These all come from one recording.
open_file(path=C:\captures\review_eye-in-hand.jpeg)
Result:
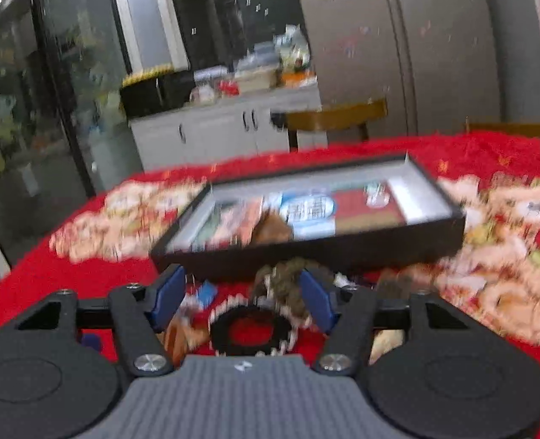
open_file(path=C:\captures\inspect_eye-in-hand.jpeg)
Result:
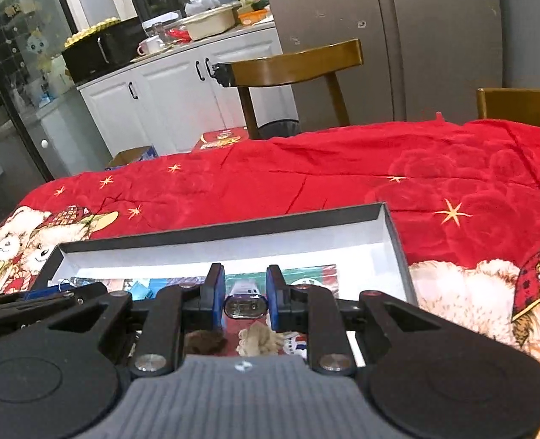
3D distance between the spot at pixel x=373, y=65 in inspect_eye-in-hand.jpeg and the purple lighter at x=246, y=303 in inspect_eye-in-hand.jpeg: 118 centimetres.
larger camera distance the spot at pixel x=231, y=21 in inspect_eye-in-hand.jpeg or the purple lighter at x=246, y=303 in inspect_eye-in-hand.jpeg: The spot at pixel x=231, y=21 in inspect_eye-in-hand.jpeg.
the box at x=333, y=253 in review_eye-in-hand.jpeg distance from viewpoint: 28 centimetres.
